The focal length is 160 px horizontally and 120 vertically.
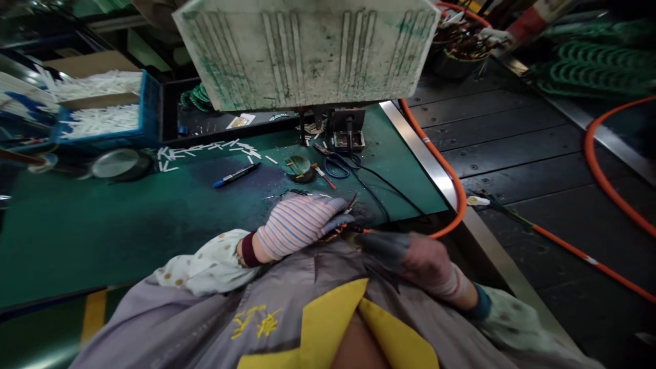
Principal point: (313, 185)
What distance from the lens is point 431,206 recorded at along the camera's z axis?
1.198 feet

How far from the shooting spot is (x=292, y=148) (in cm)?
43.2

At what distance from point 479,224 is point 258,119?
0.64m

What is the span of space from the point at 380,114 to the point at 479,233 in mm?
445

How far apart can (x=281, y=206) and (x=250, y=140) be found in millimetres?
322

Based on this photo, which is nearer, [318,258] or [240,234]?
[240,234]

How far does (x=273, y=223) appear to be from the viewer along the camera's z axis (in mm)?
225

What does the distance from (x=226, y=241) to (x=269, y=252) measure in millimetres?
82

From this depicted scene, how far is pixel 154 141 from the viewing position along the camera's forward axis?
0.41 m

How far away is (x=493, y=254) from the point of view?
33.3 centimetres

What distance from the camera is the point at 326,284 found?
22.1cm

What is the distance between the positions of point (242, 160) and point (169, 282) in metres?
0.33

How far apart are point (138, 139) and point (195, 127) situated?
0.13 meters

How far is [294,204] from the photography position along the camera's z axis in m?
0.22

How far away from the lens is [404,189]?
14.94 inches

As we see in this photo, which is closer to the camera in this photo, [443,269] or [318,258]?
[443,269]

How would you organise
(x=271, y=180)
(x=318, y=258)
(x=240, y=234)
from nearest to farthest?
(x=240, y=234), (x=318, y=258), (x=271, y=180)

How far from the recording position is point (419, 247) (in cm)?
20.0

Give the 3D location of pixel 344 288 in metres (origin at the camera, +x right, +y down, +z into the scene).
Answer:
(0.035, 0.156, 0.185)

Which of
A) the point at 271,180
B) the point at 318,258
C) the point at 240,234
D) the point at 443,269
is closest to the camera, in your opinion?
the point at 443,269

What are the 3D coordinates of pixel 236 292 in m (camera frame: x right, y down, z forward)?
(-0.123, 0.225, 0.256)

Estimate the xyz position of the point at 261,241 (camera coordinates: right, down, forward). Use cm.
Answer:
(-6.9, 9.9, 21.5)
